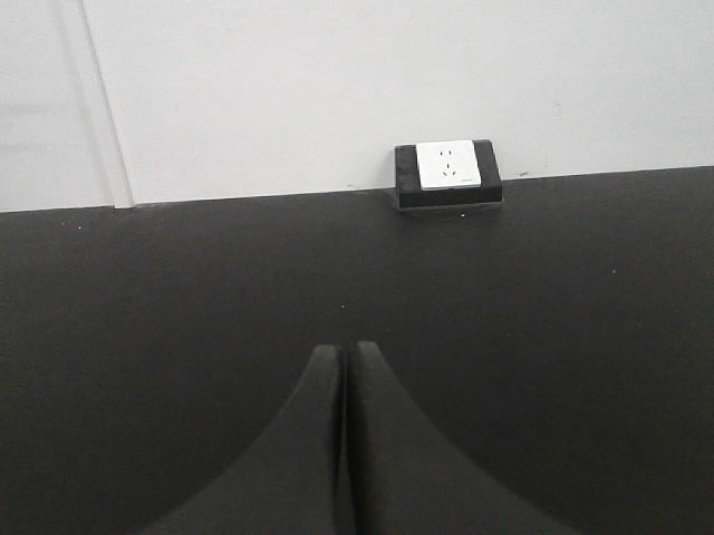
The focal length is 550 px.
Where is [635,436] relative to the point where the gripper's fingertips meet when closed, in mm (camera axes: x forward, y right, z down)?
(260, 200, 104)

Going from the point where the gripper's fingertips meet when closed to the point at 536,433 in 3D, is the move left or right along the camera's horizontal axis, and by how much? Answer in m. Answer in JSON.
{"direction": "right", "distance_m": 0.135}

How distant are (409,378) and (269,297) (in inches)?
7.74

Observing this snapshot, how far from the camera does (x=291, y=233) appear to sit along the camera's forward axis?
0.730 m

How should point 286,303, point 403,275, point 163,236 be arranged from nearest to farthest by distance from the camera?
point 286,303 < point 403,275 < point 163,236

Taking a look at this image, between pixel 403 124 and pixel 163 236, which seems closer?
pixel 163 236

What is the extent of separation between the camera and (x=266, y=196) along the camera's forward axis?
2.850 feet

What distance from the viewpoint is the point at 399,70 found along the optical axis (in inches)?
31.13

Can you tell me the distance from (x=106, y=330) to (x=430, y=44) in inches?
22.04

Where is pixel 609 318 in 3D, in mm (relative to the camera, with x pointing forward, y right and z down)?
(509, 245, 70)

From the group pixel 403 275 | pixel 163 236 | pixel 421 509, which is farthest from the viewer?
pixel 163 236

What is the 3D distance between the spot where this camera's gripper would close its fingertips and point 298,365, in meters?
0.367

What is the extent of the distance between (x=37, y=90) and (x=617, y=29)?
824 mm

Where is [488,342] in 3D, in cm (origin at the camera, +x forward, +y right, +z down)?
(48.6, 12.7, 8.9)

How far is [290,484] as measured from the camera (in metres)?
0.067

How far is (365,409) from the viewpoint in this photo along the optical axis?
0.088 metres

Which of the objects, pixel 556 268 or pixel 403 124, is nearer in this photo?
pixel 556 268

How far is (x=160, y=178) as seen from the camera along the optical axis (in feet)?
2.810

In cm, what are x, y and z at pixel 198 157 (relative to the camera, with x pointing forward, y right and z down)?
(84.3, -22.5, -13.0)

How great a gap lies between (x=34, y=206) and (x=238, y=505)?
94.5 cm

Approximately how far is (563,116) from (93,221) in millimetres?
718

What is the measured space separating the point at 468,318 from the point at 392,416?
0.454 meters

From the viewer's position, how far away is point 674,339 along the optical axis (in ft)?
1.551

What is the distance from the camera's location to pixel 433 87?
80.2cm

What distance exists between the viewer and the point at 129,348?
0.516 metres

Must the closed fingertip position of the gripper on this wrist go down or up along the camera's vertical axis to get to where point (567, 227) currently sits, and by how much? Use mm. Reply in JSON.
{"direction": "up", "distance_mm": 48}

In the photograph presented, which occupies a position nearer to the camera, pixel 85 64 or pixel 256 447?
pixel 256 447
